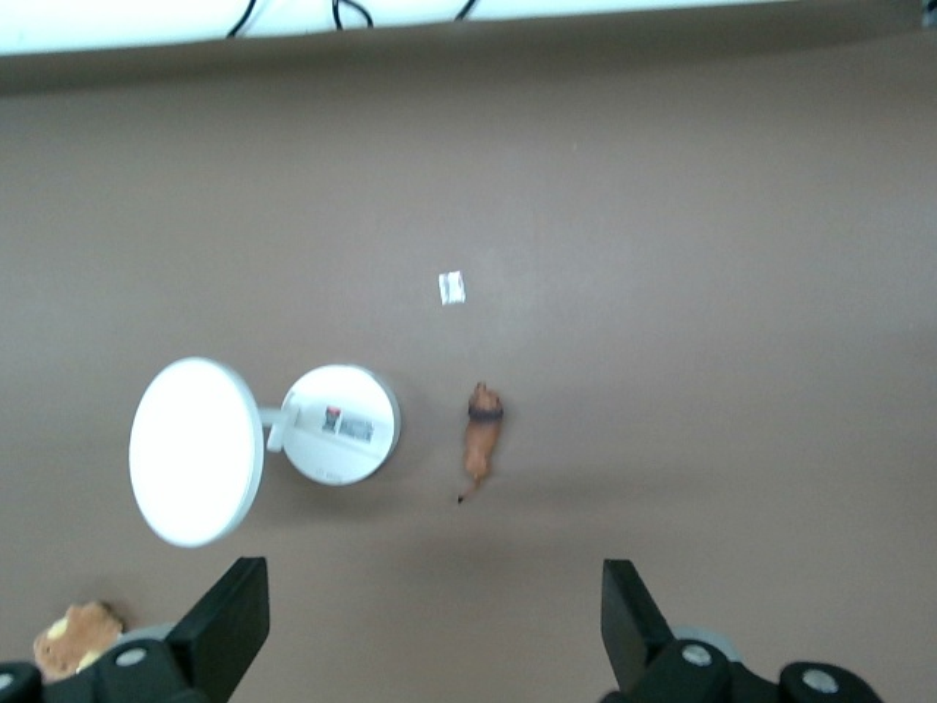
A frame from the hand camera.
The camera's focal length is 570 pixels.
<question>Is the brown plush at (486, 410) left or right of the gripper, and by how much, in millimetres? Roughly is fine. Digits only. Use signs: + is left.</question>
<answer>-23</answer>
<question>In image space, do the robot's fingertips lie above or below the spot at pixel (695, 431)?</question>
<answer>below</answer>
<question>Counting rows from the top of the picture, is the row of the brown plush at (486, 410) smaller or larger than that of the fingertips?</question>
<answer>smaller</answer>
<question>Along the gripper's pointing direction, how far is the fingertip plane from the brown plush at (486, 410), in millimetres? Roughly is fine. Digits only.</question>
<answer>391</answer>
